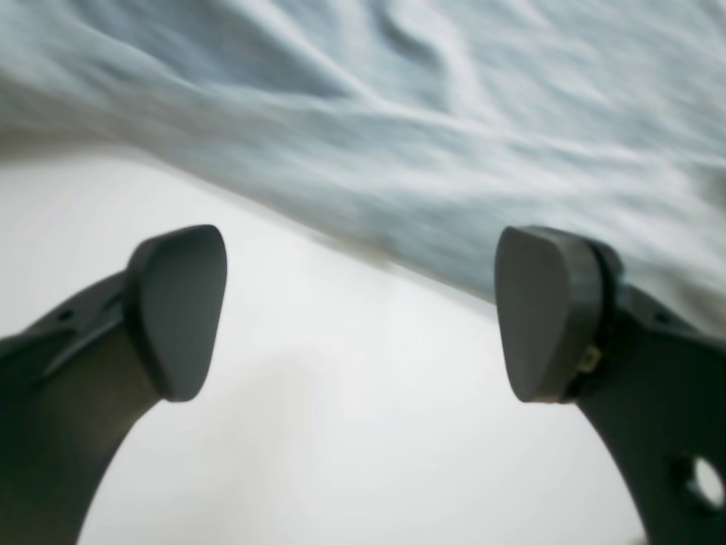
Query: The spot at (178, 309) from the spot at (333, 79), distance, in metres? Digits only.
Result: 0.147
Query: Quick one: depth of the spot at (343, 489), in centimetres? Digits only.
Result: 17.3
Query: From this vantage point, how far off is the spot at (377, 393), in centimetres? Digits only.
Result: 17.9
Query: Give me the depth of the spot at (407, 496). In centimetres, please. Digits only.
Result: 17.2
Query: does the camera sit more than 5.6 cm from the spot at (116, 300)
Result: Yes
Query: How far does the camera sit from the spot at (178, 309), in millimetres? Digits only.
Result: 84
